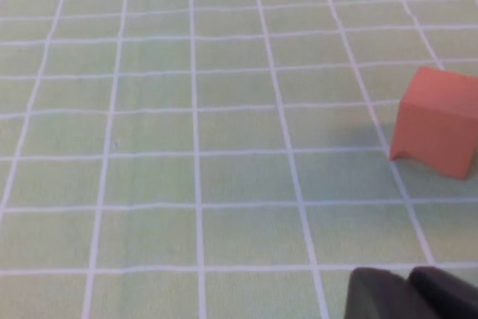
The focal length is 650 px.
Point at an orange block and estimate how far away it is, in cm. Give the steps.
Position in the image: (442, 120)
Edge pixels: (426, 164), (454, 73)
Span in pixels = √((454 - 426)² + (164 - 73)²) = 95 px
True span ≈ 4.7 cm
Distance = focal length × true span / span in pixels = 650 × 4.7 / 95 = 32.2 cm
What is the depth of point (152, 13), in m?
0.480
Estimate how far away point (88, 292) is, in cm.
28.9
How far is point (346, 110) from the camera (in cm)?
37.2
